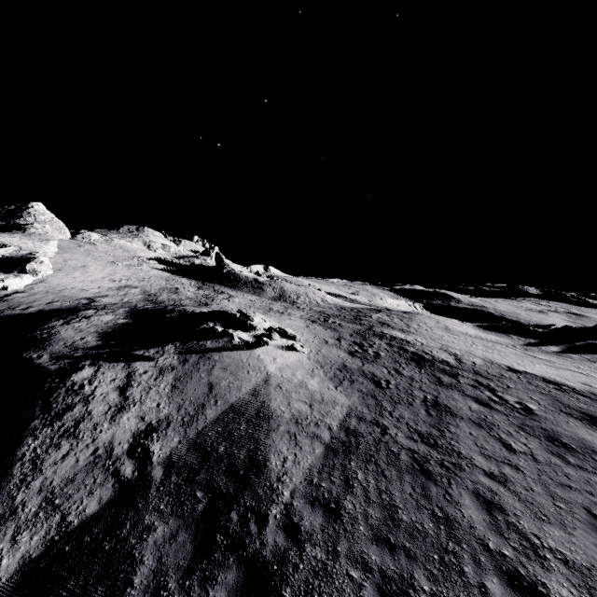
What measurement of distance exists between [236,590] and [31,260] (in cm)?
3864

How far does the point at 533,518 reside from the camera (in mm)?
7172

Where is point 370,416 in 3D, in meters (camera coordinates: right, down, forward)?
(2.76, 4.51, 11.41)

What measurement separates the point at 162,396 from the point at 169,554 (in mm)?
6070

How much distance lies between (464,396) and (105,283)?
3626cm

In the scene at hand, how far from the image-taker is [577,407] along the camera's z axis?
13.5m

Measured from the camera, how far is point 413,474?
8.43 metres

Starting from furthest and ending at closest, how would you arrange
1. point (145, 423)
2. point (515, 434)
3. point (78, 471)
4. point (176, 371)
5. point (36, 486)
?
point (176, 371)
point (515, 434)
point (145, 423)
point (78, 471)
point (36, 486)

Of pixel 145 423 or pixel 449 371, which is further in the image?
pixel 449 371

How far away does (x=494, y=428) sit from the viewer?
11.0 metres

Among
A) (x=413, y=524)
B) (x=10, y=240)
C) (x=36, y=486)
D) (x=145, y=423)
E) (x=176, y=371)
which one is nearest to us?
(x=413, y=524)

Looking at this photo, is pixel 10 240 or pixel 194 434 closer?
pixel 194 434

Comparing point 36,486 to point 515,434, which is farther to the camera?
point 515,434

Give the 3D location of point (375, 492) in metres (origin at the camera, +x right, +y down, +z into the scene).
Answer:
(2.02, 5.08, 7.84)

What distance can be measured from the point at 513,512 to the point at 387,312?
2957 centimetres

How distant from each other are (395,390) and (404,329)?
46.6ft

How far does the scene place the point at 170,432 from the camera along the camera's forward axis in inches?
390

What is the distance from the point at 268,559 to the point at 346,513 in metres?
2.09

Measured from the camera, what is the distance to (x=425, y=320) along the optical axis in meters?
32.3

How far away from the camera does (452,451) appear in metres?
9.59

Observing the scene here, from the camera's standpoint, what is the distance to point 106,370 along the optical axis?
12.0 meters

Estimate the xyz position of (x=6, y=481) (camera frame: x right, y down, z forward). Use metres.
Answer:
(-7.26, 4.55, 7.41)

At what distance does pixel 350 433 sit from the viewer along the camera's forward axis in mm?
10359
